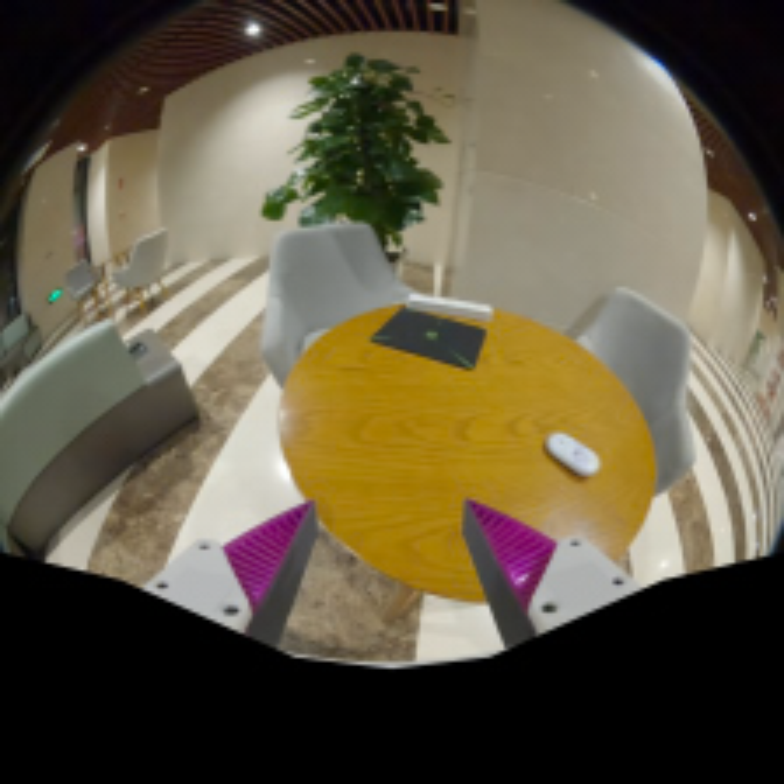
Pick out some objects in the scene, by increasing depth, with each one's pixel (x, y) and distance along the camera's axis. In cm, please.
black mouse pad: [418, 334]; 74.1 cm
white rectangular box: [421, 302]; 83.2 cm
gray chair: [320, 278]; 127.2 cm

